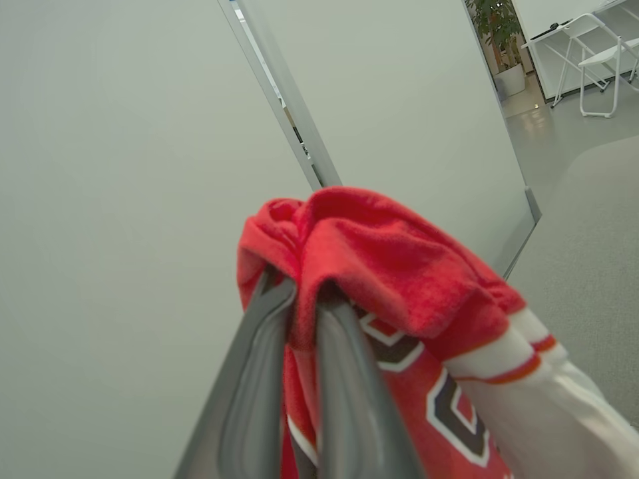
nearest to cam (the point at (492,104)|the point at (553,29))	The point at (492,104)
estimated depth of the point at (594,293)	54.9 centimeters
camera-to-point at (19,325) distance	38.2 centimeters
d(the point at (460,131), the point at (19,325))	120.2 centimeters
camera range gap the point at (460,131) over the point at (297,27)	36.5 centimeters
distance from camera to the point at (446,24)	109.0 centimeters
